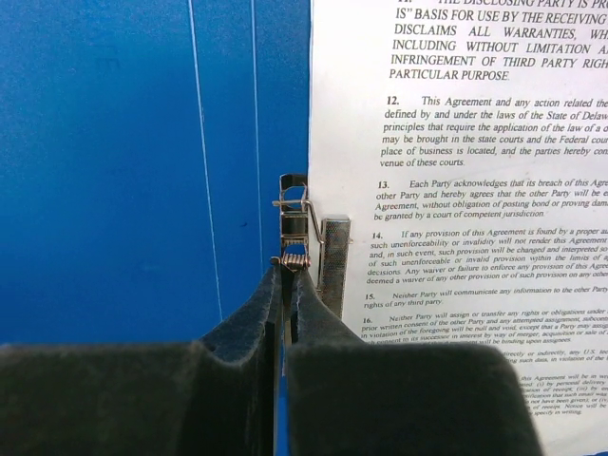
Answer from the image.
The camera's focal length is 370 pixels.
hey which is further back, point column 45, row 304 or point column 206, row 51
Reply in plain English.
I'd go with point column 45, row 304.
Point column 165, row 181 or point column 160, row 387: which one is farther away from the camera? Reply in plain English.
Looks like point column 165, row 181.
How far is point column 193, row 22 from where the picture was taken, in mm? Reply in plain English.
It's roughly 178 millimetres from the lens.
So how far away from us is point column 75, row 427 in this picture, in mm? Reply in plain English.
The depth is 29 millimetres.
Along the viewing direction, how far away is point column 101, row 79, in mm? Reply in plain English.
I'd say 187 millimetres.
